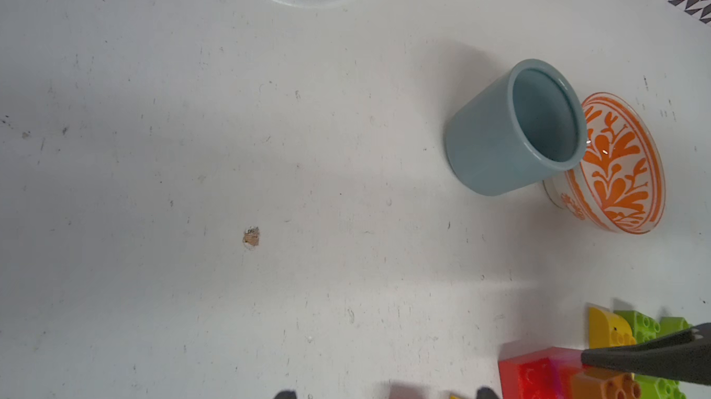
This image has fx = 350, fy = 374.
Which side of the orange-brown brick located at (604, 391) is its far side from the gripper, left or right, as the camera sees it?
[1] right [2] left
1
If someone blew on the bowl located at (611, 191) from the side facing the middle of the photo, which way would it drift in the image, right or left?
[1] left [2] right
2
